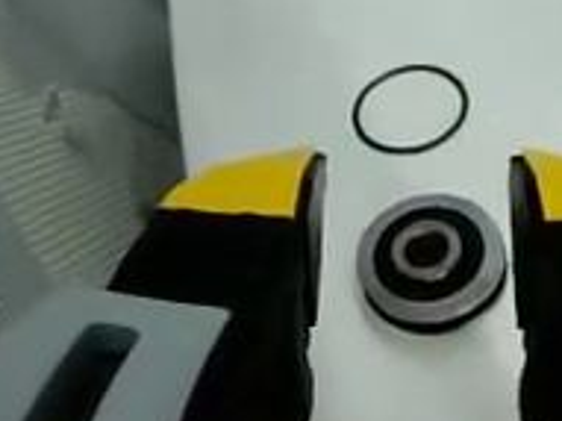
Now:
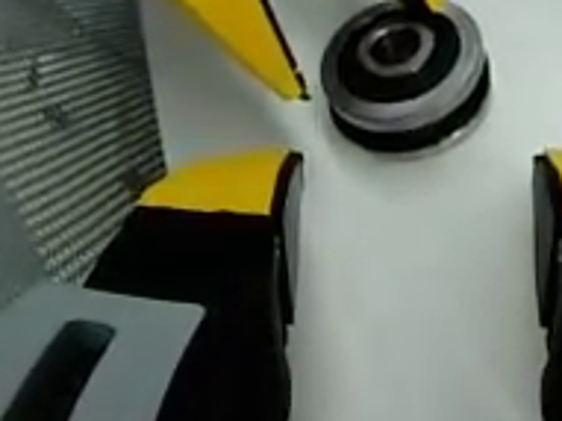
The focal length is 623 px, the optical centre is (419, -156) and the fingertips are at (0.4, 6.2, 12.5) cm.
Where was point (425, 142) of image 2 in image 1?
[447, 328]
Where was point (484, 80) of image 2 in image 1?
[502, 277]
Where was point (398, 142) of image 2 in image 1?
[424, 328]
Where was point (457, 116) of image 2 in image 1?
[477, 309]
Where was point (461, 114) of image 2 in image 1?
[480, 307]
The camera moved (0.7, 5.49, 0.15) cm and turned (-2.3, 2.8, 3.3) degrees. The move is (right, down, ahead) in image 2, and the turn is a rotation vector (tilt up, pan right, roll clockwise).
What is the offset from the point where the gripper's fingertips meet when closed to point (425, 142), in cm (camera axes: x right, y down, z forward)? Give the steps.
In image 1: (447, 328)
Lens distortion: too large to triangulate
Depth by eye ≈ 13.6 cm
Right of the camera ≈ 0.1 cm
Down from the camera ≈ 7.1 cm
Offset = (right, down, depth) − fingertips = (0.1, 7.1, 13.6) − (0.4, 6.2, 12.5) = (-0.3, 0.9, 1.1) cm
Between the fingers? maybe
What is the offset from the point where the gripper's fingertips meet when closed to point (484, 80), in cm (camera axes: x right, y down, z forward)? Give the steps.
In image 1: (502, 277)
Lens distortion: too large to triangulate
Depth by eye ≈ 14.5 cm
Right of the camera ≈ 1.6 cm
Down from the camera ≈ 5.8 cm
Offset = (right, down, depth) − fingertips = (1.6, 5.8, 14.5) − (0.4, 6.2, 12.5) = (1.2, -0.4, 2.0) cm
Between the fingers? no
